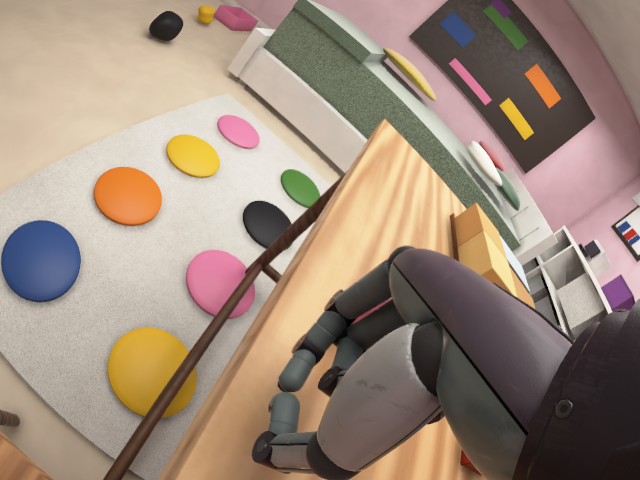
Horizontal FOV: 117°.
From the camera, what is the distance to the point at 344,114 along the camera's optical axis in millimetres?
1976

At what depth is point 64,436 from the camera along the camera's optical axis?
0.50m

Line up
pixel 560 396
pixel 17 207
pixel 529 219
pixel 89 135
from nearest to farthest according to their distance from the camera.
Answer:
pixel 560 396 → pixel 17 207 → pixel 89 135 → pixel 529 219

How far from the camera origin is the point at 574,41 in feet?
6.91

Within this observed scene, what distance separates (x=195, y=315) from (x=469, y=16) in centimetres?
351.2

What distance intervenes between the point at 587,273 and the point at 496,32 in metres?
2.49

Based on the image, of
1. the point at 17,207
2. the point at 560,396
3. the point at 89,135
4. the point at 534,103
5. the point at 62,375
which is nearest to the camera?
the point at 560,396

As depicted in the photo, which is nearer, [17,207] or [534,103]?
[17,207]

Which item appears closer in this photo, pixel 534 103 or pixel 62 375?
pixel 62 375

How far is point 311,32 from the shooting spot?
1.72 m

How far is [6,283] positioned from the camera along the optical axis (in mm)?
562

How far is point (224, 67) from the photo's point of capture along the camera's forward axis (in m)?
2.03

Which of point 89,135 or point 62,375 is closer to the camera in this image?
point 62,375

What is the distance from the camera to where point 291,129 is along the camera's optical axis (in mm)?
2118

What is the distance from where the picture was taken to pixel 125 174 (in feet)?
3.28

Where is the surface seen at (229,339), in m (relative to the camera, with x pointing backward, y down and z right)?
(-0.986, 0.333, -0.302)

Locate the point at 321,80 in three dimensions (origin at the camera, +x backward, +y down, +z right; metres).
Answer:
(-1.888, -1.050, 0.010)

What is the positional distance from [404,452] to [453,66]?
350.1 cm

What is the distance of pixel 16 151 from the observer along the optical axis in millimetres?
741

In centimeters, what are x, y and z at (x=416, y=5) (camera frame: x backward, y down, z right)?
(-254.3, -245.3, 100.9)

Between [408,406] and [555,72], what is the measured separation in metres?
3.86

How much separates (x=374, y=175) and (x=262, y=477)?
0.44 m

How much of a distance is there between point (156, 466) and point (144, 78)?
1.79m
